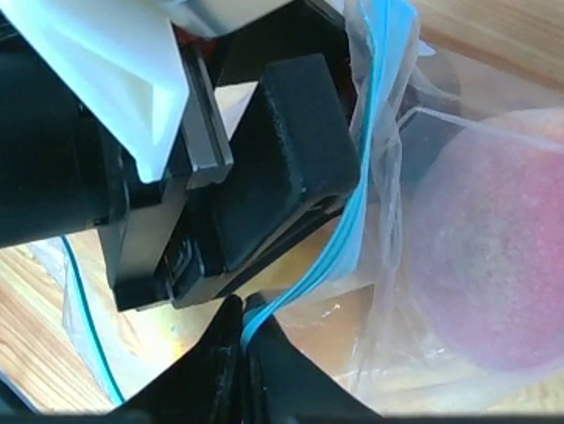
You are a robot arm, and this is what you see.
Say the depth of the spot at pixel 66,390.
A: 80.7 centimetres B: 33.0 centimetres C: 51.6 centimetres
B
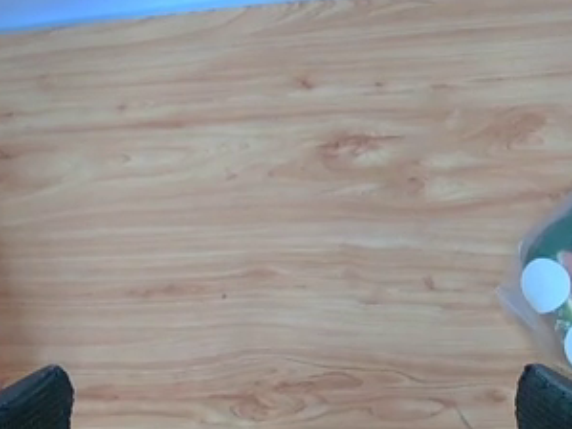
Say the depth of the spot at pixel 264,6.
A: 135.3 centimetres B: 13.8 centimetres C: 29.5 centimetres D: 63.2 centimetres
D
